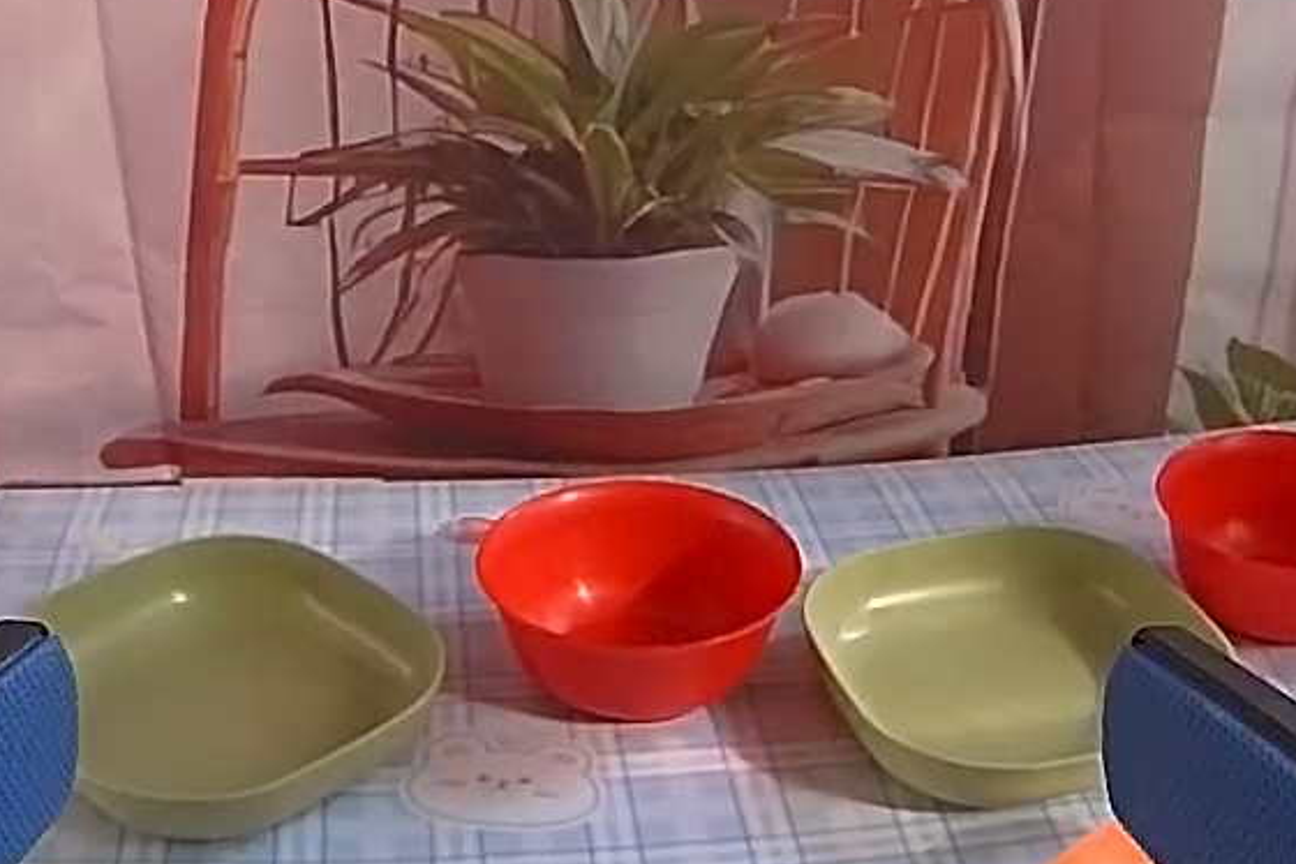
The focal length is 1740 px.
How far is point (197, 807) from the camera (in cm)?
52.7
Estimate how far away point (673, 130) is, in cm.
85.9
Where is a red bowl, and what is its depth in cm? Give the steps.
Pixel: (634, 594)
Edge pixels: (488, 599), (788, 599)
Apparent size = 788 - 488 = 300 px
Physical size ~ 11.3 cm
Distance = focal length * physical size / apparent size = 1740 * 11.3 / 300 = 65.5 cm
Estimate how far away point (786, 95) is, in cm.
86.1
